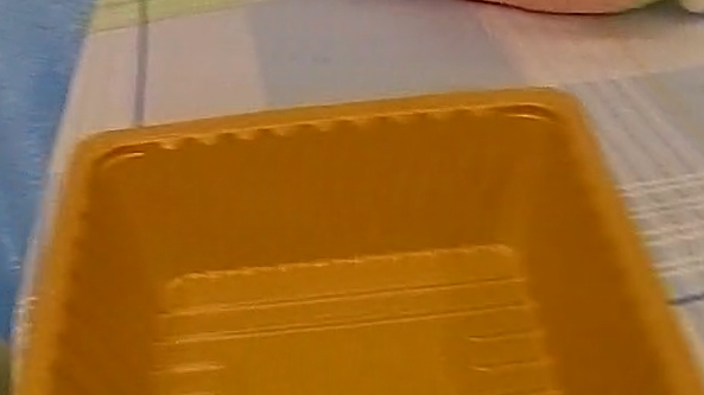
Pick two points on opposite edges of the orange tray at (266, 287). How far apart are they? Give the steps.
Physical span ≈ 21.4 cm
Edges: (26, 346), (686, 346)
Apparent span = 686 − 26 = 660 px
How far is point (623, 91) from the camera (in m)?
0.491
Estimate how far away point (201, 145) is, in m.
0.354
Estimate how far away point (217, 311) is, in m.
0.373
